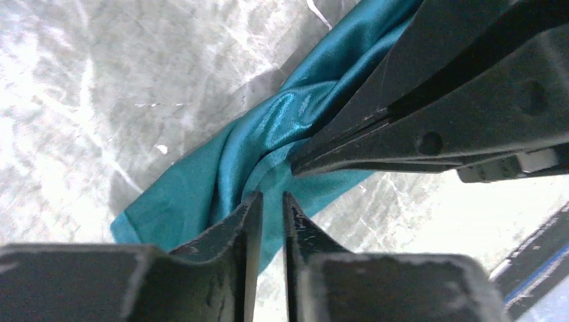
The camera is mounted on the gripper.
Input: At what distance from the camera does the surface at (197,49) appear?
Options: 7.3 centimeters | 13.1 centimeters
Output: 13.1 centimeters
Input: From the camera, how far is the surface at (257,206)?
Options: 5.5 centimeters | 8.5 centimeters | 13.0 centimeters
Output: 13.0 centimeters
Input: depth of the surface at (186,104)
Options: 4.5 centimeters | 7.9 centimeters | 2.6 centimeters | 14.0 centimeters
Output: 14.0 centimeters
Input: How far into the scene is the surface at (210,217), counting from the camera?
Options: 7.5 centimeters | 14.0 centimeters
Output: 14.0 centimeters
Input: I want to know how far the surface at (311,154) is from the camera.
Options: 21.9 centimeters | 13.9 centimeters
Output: 13.9 centimeters
